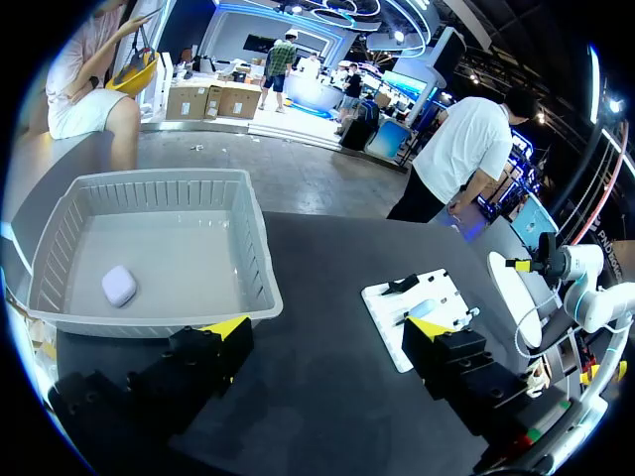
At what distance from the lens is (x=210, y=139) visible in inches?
72.83

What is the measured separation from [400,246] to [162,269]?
474 mm

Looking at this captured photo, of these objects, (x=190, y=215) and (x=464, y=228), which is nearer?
(x=190, y=215)

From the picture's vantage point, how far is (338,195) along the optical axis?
2.019 m

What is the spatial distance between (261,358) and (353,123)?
10.159 ft

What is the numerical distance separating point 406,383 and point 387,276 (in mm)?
204

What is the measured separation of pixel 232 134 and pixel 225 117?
0.392 meters

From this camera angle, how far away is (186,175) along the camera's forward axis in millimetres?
245

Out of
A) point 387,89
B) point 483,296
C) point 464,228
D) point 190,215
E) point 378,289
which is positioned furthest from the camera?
point 387,89

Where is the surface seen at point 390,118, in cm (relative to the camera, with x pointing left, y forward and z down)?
(-94.3, 261.5, -185.1)

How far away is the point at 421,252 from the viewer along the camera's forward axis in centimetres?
50.7

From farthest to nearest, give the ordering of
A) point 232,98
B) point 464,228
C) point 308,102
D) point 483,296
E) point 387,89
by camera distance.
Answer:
point 387,89 → point 308,102 → point 464,228 → point 232,98 → point 483,296

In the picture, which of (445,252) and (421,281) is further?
(445,252)

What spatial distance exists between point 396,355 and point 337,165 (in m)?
2.595

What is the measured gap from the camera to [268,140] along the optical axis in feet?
7.595

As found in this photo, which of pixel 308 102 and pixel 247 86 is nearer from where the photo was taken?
pixel 247 86

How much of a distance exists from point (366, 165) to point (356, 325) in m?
3.165

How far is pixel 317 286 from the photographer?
301 mm

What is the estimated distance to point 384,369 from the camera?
0.807ft

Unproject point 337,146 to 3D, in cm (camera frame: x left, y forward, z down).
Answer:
(-15.8, 283.4, -141.5)

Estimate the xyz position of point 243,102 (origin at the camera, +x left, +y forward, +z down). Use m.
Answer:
(1.086, 2.114, -1.826)

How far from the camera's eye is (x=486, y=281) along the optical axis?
0.592m

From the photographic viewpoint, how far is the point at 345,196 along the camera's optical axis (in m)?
2.063
